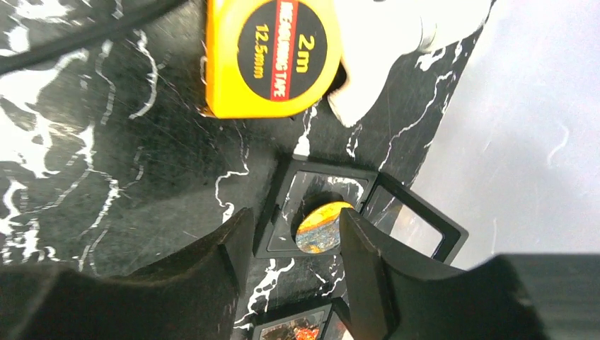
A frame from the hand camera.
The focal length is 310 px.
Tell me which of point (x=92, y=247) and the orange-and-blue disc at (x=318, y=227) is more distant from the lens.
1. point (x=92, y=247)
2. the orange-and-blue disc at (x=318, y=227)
2

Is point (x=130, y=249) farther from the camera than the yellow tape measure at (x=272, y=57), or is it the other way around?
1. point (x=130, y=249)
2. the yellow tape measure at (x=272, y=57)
1

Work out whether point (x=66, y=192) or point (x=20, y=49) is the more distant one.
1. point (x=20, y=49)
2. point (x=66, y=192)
2

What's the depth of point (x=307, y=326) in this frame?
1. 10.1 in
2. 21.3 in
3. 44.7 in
1

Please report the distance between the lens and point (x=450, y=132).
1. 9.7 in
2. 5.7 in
1

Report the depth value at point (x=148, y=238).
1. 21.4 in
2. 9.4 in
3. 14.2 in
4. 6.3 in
4

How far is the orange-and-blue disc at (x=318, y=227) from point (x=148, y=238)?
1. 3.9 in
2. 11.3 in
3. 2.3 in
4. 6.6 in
1

